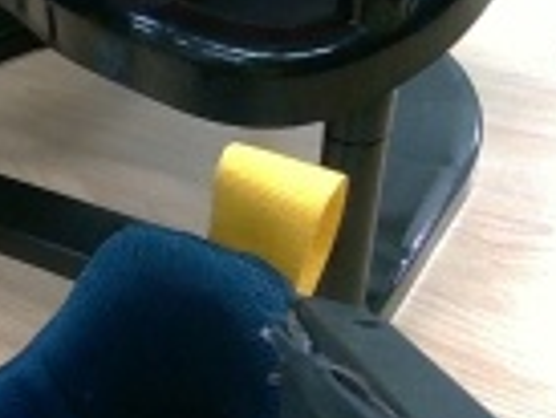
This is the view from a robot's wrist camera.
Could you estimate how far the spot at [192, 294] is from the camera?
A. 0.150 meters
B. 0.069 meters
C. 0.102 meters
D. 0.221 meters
A.

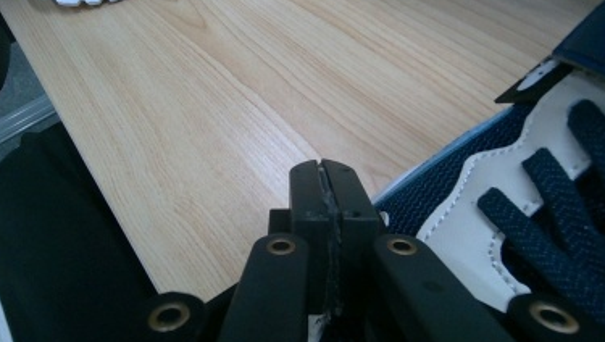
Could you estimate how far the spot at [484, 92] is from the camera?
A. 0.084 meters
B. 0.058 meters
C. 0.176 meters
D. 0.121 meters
C.

